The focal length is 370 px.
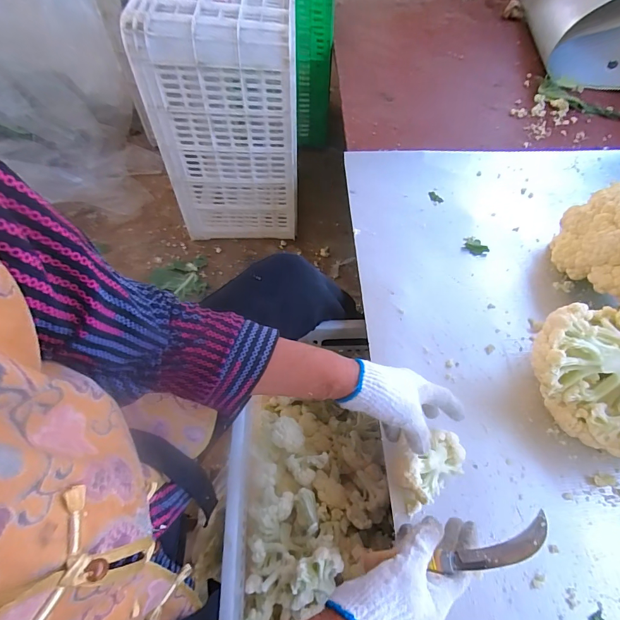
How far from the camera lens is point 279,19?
718 mm

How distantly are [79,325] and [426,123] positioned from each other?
876 mm

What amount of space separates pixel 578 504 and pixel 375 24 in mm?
1292

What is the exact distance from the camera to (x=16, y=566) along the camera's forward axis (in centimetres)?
16.7

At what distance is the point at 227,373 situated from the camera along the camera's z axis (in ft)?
1.169

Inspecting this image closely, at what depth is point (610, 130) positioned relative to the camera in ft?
2.745

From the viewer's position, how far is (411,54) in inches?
39.59

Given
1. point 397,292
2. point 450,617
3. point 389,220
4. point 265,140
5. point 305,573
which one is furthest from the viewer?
point 265,140

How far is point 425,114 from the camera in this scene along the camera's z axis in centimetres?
87.8

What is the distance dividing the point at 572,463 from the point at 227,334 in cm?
45.9

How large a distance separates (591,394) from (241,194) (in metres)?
0.826

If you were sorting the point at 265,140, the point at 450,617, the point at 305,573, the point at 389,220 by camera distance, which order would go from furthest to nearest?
the point at 265,140 → the point at 389,220 → the point at 305,573 → the point at 450,617

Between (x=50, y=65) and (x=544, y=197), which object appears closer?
(x=544, y=197)

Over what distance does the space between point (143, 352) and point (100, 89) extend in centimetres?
115.9

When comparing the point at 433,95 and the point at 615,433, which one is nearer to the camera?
the point at 615,433

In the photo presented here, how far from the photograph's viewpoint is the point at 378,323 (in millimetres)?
577

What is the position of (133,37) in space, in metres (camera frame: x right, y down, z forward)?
(-0.291, -0.456, 0.673)

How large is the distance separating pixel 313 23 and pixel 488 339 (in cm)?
96.6

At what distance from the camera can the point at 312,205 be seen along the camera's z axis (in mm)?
1167

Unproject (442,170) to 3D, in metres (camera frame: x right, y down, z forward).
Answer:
(0.275, -0.284, 0.748)

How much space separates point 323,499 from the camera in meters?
0.541

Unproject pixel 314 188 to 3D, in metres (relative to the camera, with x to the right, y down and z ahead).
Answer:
(0.022, -0.384, 1.204)

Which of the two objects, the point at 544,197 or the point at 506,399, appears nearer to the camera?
the point at 506,399
